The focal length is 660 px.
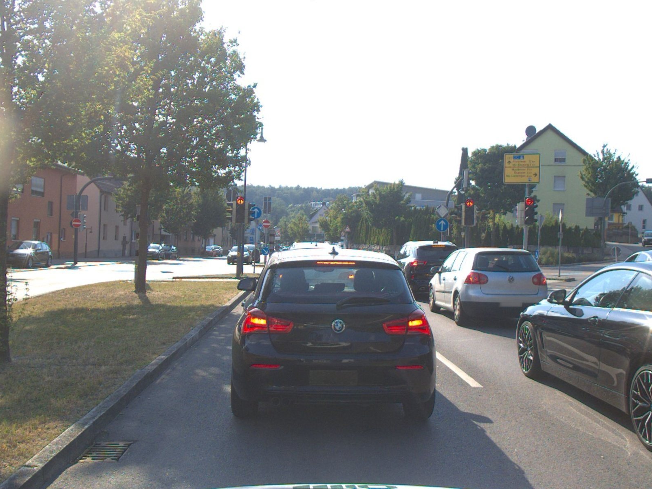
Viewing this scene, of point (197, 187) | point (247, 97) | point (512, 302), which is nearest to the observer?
point (512, 302)

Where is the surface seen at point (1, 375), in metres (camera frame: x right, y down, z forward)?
(-3.32, 1.27, 6.65)

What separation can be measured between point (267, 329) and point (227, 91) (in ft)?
44.3

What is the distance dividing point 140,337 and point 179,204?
6824 centimetres

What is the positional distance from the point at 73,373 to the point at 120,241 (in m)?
62.6

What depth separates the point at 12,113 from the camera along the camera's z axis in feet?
22.9

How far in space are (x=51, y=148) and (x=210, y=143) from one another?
10.0 meters

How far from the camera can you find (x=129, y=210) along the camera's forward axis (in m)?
60.3

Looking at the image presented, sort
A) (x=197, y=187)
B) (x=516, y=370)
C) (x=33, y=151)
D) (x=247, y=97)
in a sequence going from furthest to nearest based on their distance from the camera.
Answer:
(x=197, y=187) > (x=247, y=97) > (x=516, y=370) > (x=33, y=151)

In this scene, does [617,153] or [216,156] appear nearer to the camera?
[216,156]

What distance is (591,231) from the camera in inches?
2716

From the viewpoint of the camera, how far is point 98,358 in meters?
7.67

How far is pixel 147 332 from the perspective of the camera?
33.0 ft

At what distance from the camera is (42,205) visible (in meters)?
48.8

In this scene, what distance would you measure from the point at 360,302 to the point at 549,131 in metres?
70.1

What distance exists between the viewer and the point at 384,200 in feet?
204

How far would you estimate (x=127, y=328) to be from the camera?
10.5m

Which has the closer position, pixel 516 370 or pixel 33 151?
pixel 33 151

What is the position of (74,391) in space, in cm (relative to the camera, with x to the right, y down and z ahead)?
(-233, 130, 603)

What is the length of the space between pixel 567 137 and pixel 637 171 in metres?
12.8

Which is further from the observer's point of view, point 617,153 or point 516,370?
point 617,153

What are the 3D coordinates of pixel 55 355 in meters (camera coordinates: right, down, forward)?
(-3.25, 1.27, 7.83)

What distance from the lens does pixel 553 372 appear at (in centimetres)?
775
